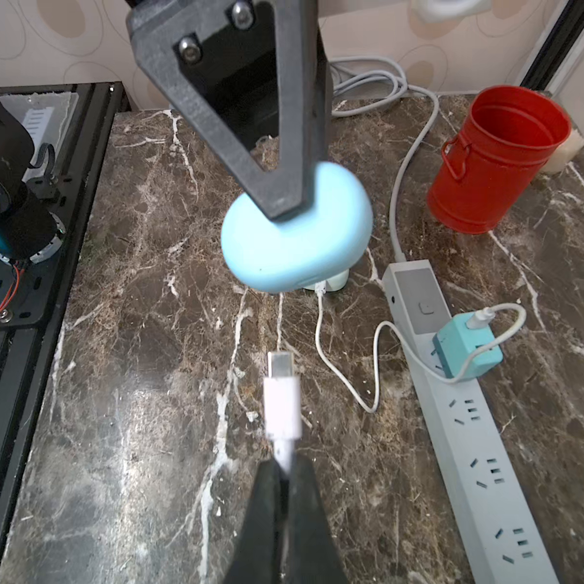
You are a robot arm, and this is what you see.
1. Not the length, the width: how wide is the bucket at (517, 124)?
8.9 cm
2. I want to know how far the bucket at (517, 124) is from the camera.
36.2 cm
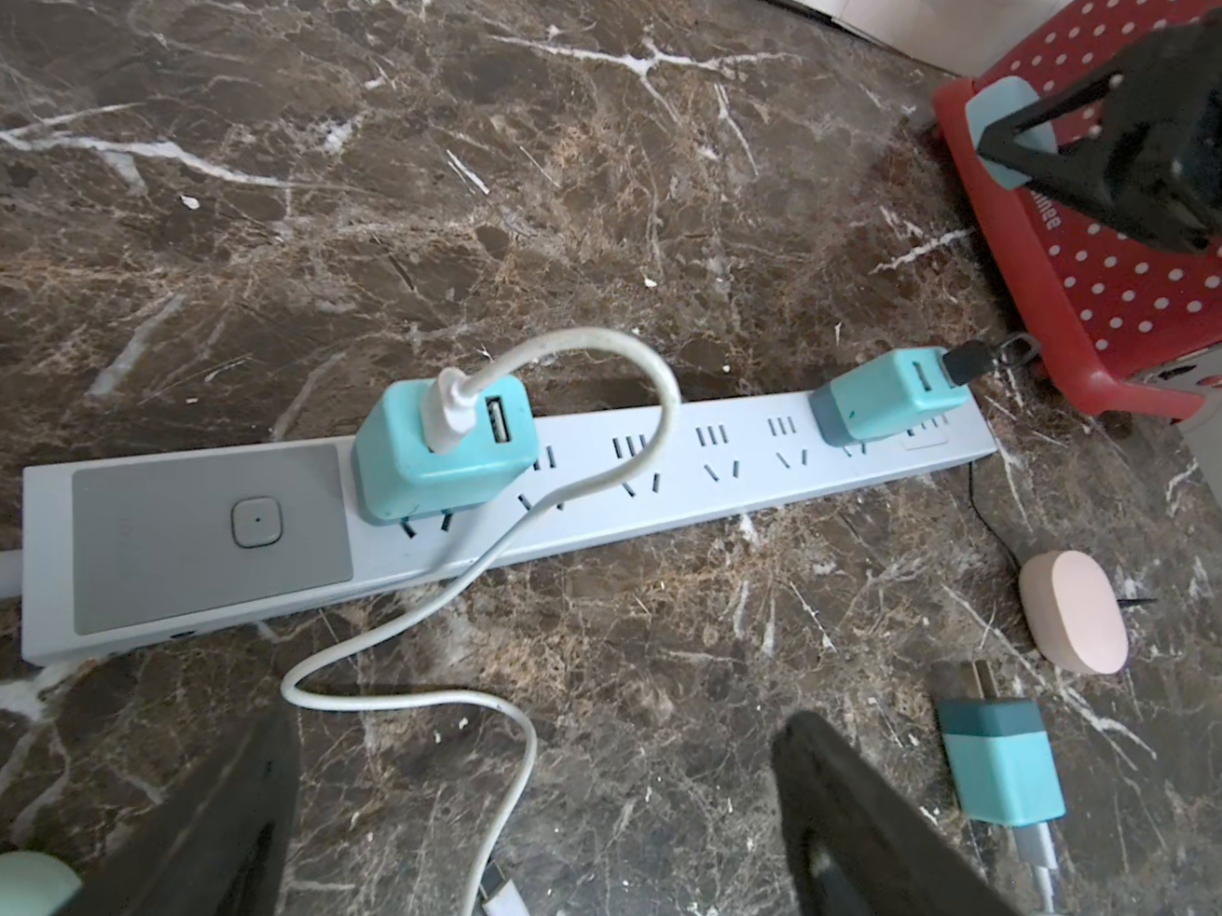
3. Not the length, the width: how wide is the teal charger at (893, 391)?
3.0 cm
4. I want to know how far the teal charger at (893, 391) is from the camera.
25.4 cm
